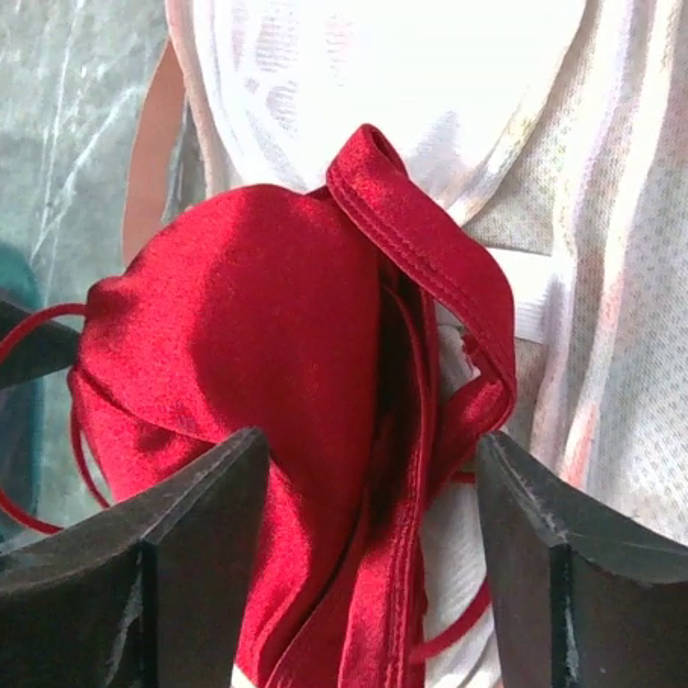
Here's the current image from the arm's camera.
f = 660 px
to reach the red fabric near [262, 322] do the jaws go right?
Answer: no
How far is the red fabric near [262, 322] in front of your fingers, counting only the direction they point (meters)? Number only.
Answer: 0.035
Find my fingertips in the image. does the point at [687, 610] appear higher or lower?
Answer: lower
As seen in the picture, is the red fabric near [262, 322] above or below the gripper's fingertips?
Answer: above
